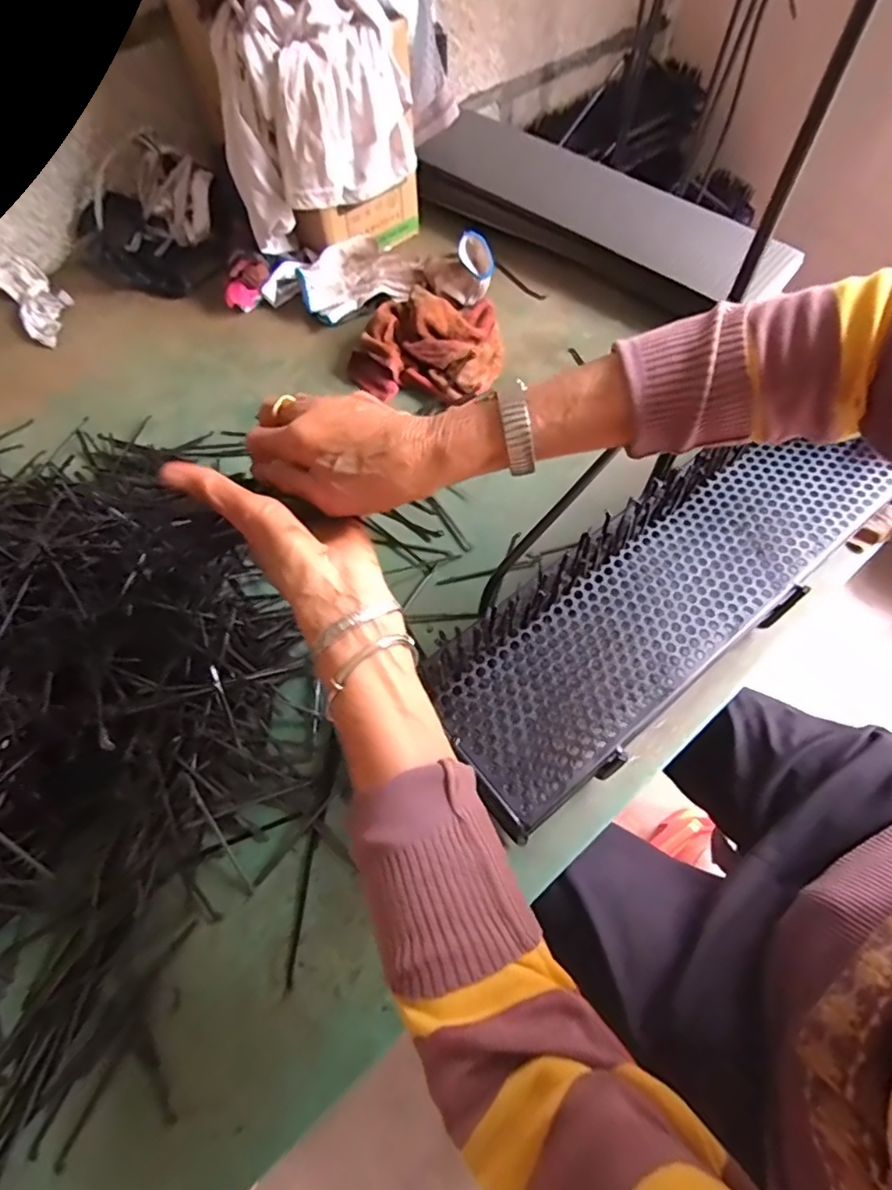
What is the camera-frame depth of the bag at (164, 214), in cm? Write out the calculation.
Opposite edges: (75, 234), (250, 234)
Actual span parallel to the image plane ~ 24.5 cm
Span in pixels = 250 - 75 = 175 px
Focal length ~ 560 px
Distance from the camera = focal length * actual span / span in pixels = 560 * 24.5 / 175 = 78.4 cm
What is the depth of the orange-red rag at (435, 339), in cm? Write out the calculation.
Opposite edges: (351, 354), (504, 353)
Actual span parallel to the image plane ~ 19.0 cm
Span in pixels = sqrt((504 - 351)**2 + (354 - 353)**2) = 153 px
Distance from the camera = focal length * actual span / span in pixels = 560 * 19.0 / 153 = 69.5 cm
